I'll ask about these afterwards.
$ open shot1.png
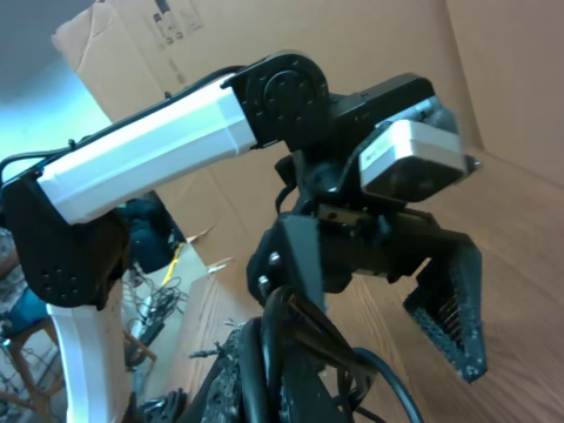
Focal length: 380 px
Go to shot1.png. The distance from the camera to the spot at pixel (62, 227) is 0.313 meters.
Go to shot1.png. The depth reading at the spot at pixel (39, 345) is 2.384 meters.
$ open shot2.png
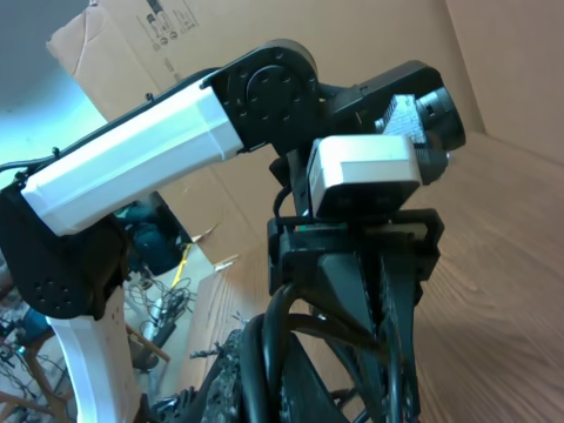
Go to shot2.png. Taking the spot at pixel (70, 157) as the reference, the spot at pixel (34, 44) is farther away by 2.832 meters.
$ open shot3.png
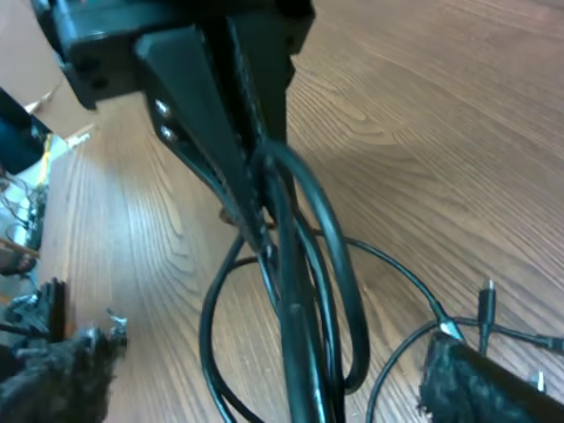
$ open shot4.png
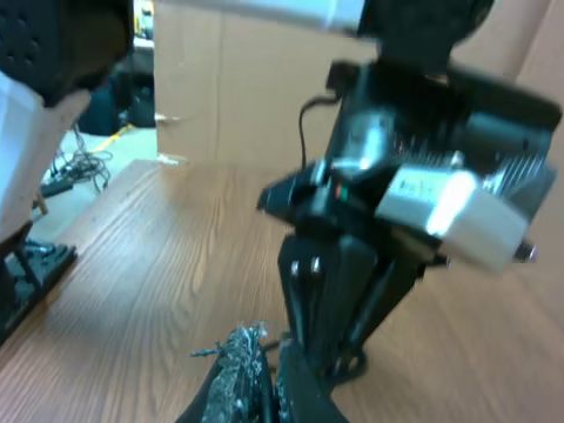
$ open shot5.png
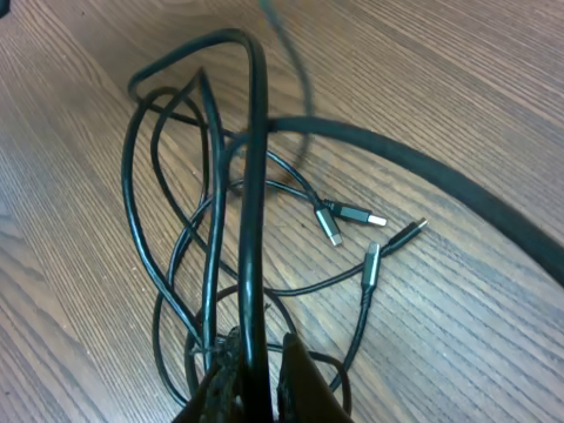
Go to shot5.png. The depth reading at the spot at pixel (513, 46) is 0.306 meters.
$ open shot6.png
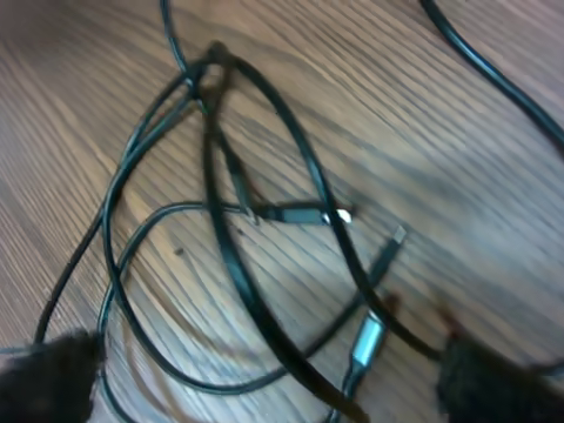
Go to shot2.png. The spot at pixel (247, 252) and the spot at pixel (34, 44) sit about 3.254 meters from each other.
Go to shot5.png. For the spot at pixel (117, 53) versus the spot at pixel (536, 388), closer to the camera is the spot at pixel (536, 388).
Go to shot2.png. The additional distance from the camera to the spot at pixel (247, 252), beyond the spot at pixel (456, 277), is 0.464 meters.
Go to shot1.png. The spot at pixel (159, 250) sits 3.550 meters from the camera.
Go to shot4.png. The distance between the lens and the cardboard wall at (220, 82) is 0.875 meters.
